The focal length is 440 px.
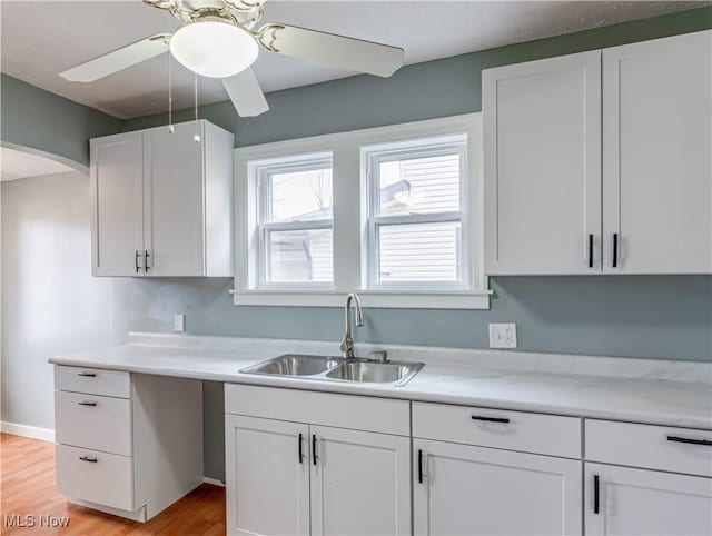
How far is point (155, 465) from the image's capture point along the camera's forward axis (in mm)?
2451

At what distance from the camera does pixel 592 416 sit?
1507 mm

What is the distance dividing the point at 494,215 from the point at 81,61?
2.25 meters

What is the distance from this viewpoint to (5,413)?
385 cm

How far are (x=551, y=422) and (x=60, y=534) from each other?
8.19 feet

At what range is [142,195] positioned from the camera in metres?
2.65

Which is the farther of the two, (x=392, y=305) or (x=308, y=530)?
(x=392, y=305)

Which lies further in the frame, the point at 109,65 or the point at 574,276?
the point at 574,276

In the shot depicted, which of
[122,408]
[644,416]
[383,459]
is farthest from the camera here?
[122,408]

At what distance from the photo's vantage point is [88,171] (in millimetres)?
2902

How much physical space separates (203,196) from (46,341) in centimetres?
235

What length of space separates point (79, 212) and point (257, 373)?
96.8 inches

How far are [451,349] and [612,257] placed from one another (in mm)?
883

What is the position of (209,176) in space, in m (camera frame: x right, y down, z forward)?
(-0.85, -0.54, 2.54)

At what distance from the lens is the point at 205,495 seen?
266 centimetres

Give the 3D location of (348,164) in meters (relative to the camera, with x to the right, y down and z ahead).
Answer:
(-0.04, -0.59, 2.47)

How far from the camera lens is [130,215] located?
2.69 metres

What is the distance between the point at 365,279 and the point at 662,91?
157cm

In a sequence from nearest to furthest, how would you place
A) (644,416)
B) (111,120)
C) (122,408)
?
(644,416) → (122,408) → (111,120)

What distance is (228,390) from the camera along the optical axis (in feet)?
6.79

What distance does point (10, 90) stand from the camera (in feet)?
8.00

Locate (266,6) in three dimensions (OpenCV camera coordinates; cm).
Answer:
(-37, -108, 180)

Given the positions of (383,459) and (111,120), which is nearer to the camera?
(383,459)
